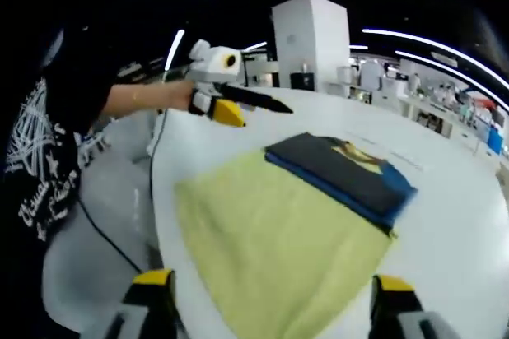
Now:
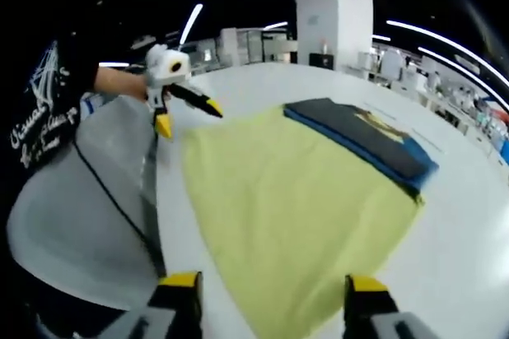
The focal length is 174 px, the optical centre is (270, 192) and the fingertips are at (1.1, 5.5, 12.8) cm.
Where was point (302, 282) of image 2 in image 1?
[287, 314]
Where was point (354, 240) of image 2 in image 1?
[329, 280]
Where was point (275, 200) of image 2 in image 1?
[260, 250]
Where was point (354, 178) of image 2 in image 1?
[328, 225]
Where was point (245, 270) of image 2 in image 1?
[239, 309]
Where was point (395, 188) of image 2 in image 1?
[368, 226]
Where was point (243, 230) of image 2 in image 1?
[235, 278]
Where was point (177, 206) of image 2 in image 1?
[179, 258]
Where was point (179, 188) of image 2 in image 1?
[179, 240]
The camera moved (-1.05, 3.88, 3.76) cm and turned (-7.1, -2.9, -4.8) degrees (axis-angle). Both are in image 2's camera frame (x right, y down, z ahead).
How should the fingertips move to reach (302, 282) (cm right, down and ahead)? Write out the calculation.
In image 1: (287, 314)
Lens distortion: too large to triangulate
Depth by eye ≈ 12.1 cm
Right of the camera ≈ 2.5 cm
Down from the camera ≈ 7.0 cm
From the fingertips = (right, down, depth) - fingertips = (2.5, 7.0, 12.1) - (1.1, 5.5, 12.8) = (1.4, 1.5, -0.7) cm
Would the fingertips close on that exact spot? maybe
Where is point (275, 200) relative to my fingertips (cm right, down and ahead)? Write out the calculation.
In image 1: (260, 250)
Lens distortion: too large to triangulate
Depth by eye ≈ 17.9 cm
Right of the camera = (x - centre x) * depth / focal length = (275 - 270) * 17.9 / 174 = 0.5 cm
Down from the camera = (y - centre y) * depth / focal length = (200 - 192) * 17.9 / 174 = 0.8 cm
From the fingertips = (right, down, depth) - fingertips = (0.5, 0.8, 17.9) - (1.1, 5.5, 12.8) = (-0.6, -4.7, 5.1) cm
Would the fingertips close on that exact spot? no
